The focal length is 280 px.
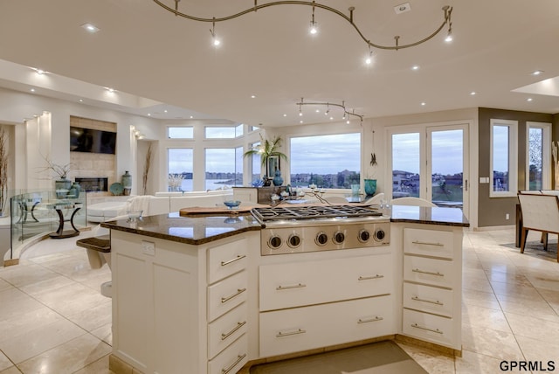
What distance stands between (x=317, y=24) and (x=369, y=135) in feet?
16.3

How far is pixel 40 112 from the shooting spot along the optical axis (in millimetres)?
7137

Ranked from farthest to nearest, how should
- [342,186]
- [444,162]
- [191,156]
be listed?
[191,156] → [342,186] → [444,162]

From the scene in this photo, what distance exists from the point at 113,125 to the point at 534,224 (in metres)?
10.9

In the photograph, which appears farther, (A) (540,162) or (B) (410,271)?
(A) (540,162)

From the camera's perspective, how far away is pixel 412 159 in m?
6.74

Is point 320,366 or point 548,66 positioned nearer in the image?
point 320,366

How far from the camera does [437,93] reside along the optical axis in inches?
195

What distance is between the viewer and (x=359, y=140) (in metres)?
7.51

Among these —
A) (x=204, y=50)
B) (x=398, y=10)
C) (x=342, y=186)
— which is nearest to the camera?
(x=398, y=10)

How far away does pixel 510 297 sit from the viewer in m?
2.81

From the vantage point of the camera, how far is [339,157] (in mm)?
7934

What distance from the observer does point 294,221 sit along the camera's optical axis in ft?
5.98

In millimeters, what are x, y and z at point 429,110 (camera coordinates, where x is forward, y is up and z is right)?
(6254, 1722, 3376)

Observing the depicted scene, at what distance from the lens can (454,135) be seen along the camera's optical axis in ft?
20.5

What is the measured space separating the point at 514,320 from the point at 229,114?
20.4ft

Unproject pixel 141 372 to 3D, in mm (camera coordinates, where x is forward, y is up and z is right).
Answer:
(1615, -1080, -806)

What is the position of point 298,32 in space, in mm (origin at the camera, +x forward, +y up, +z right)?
(2807, 1559, 190)

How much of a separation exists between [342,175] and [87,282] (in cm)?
639

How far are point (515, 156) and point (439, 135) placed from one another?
1.80m

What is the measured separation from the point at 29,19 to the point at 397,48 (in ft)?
11.7

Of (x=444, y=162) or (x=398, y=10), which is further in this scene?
(x=444, y=162)

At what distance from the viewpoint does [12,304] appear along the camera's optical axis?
264 centimetres
